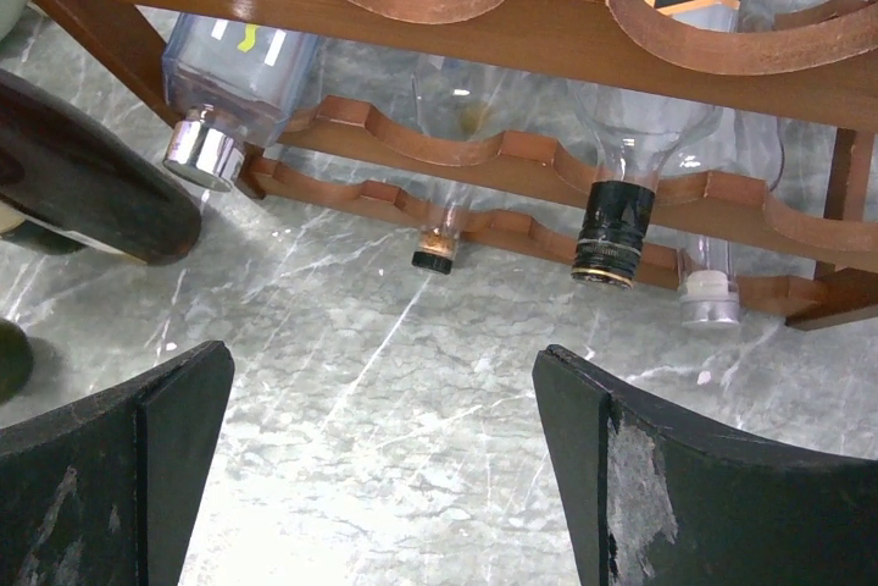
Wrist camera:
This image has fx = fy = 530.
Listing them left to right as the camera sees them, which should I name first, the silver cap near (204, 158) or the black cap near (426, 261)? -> the silver cap
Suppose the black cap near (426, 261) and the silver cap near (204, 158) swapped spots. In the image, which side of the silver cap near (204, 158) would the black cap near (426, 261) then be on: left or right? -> left
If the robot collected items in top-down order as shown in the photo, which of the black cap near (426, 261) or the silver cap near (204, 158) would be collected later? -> the black cap
